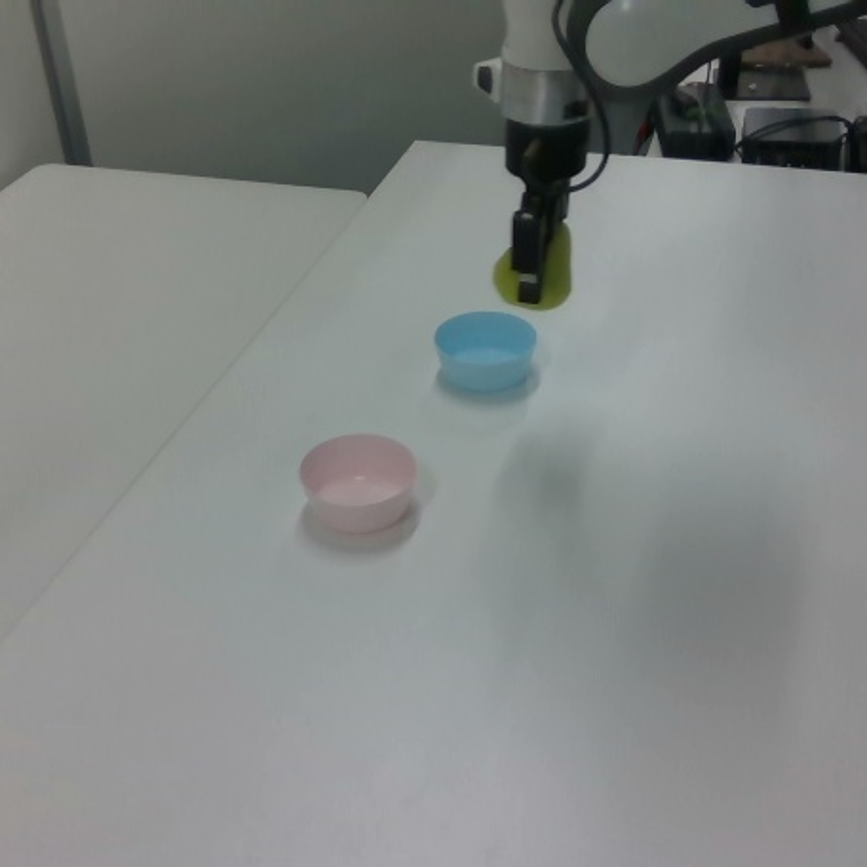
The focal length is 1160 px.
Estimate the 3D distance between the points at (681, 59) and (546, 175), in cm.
20.1
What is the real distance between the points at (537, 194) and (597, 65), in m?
0.189
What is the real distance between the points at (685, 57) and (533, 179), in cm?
21.2
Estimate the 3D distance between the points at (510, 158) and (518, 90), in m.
0.071
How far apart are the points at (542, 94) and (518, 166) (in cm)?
7.6
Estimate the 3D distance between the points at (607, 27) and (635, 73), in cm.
4.0
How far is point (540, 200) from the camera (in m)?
1.049
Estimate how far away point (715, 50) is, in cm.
84.5
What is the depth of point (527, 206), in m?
1.056
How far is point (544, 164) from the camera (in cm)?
103.2
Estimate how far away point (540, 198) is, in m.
1.051
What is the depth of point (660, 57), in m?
0.851
